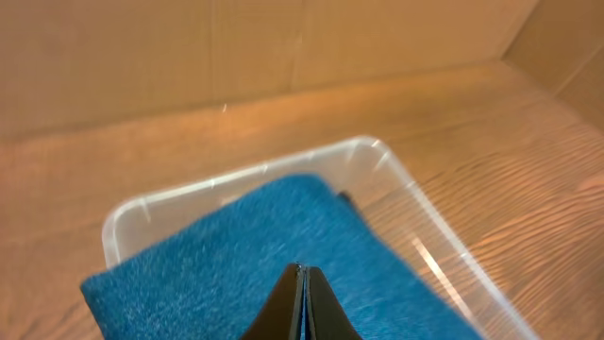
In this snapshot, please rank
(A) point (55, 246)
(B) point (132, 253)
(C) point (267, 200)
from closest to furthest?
(B) point (132, 253) < (C) point (267, 200) < (A) point (55, 246)

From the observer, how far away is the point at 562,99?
77.1cm

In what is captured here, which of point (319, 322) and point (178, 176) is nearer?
point (319, 322)

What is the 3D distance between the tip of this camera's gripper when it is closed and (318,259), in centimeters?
15.4

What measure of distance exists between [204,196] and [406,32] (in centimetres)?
53.9

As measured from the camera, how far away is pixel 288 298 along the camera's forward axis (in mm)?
70

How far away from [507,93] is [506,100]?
39 millimetres

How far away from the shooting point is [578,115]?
0.747 metres

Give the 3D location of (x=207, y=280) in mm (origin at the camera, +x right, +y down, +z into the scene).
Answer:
(-71, 81, 226)

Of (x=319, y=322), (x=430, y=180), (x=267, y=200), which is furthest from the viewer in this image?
(x=430, y=180)

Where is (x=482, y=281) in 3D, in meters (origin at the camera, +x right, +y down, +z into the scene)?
(0.245, 0.152, 0.415)

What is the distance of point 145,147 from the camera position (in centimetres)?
44.6

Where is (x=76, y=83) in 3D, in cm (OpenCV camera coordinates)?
(-29.5, -11.3, 39.4)

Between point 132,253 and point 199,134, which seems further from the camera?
point 199,134

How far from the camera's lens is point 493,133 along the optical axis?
2.078 feet

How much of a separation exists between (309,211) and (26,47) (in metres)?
0.368

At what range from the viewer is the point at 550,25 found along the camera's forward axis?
757 mm

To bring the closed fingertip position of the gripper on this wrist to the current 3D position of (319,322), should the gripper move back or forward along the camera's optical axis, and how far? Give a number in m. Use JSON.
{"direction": "back", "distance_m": 0.035}

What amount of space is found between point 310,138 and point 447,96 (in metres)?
0.369

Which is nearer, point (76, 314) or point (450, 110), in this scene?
point (76, 314)

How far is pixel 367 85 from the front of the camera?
65.3 cm

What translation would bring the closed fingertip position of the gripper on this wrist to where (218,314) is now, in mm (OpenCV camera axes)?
(-59, 68, 121)

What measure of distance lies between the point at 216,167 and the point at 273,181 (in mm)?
186

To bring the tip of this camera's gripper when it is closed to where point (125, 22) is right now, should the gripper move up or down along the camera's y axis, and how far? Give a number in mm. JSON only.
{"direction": "up", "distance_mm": 214}

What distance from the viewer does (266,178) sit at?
293 mm

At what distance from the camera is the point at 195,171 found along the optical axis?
43.7 cm

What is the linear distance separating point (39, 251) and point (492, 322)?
1.775 ft
